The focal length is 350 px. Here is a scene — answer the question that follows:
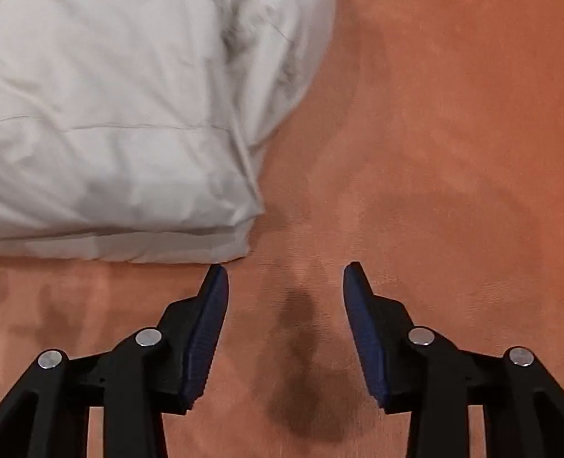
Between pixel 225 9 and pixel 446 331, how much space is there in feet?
0.552

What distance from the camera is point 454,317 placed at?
137 millimetres

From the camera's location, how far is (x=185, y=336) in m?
0.081

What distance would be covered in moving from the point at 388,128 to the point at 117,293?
6.73 inches

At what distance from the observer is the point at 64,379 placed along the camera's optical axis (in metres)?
0.061

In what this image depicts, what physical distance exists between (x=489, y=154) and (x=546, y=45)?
0.484 feet

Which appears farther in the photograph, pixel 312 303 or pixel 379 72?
pixel 379 72

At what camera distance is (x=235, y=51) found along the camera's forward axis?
0.131 m

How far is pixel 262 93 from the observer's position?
0.134m

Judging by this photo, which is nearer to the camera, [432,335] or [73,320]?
[432,335]

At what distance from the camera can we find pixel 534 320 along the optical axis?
0.420ft

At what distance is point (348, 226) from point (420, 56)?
0.445 feet

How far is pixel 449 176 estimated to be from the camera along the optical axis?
16.4cm

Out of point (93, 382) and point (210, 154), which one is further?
point (210, 154)

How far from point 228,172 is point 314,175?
0.064 m

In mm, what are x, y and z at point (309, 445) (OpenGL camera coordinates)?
(11, -92, -126)

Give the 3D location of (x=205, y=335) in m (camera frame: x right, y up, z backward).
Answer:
(-0.020, -0.029, -0.090)

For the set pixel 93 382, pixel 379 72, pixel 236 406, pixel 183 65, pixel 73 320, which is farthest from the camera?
pixel 379 72

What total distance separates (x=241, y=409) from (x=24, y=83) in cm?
17.1

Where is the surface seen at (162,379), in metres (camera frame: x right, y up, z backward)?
(-0.026, -0.034, -0.069)

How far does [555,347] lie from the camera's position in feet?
0.393

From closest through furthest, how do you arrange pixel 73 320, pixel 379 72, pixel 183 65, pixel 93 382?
1. pixel 93 382
2. pixel 183 65
3. pixel 73 320
4. pixel 379 72

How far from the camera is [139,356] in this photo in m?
0.071
